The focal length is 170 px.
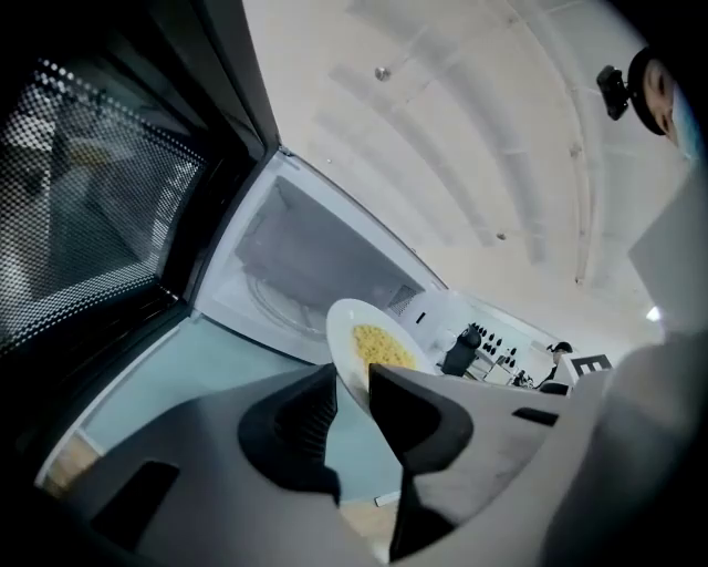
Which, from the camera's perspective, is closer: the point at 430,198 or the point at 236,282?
the point at 236,282

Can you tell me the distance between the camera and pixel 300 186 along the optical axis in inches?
7.11

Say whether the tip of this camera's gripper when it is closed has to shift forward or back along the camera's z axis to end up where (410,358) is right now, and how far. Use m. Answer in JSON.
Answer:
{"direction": "forward", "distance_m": 0.045}

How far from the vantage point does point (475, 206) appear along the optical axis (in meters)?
3.129

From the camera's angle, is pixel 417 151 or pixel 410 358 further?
pixel 417 151

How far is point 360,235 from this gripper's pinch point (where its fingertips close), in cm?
16.3

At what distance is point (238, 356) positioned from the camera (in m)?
0.192

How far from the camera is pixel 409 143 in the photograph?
2.727 metres

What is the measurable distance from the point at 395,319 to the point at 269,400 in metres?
0.280

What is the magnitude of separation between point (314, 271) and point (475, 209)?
171.78 inches

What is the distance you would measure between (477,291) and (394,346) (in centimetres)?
521.2

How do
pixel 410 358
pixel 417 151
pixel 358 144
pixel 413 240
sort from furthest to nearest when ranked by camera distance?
pixel 413 240 > pixel 358 144 > pixel 417 151 > pixel 410 358

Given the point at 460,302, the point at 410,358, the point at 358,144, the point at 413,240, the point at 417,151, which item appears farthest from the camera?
the point at 413,240

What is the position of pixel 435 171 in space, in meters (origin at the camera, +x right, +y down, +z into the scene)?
(1.788, -2.433, 3.013)

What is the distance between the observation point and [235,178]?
125 millimetres

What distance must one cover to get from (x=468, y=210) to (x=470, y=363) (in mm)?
3619

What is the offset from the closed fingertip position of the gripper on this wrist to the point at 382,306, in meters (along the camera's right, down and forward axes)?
(0.056, -0.002, 0.251)

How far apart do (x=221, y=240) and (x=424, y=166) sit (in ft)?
13.730

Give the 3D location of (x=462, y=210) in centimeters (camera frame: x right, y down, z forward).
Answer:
(271.4, -178.1, 350.1)

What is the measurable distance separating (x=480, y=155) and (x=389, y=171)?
2.216 m

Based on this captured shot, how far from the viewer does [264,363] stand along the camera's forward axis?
0.214 metres

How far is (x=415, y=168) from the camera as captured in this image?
323.6cm

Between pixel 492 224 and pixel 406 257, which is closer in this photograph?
pixel 406 257

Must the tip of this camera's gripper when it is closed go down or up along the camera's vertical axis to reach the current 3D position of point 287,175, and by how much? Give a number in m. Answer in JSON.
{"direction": "up", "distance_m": 0.182}

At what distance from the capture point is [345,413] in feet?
0.713

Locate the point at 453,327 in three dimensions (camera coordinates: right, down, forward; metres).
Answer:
(0.192, 0.085, 0.287)

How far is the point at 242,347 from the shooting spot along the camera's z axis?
0.691ft
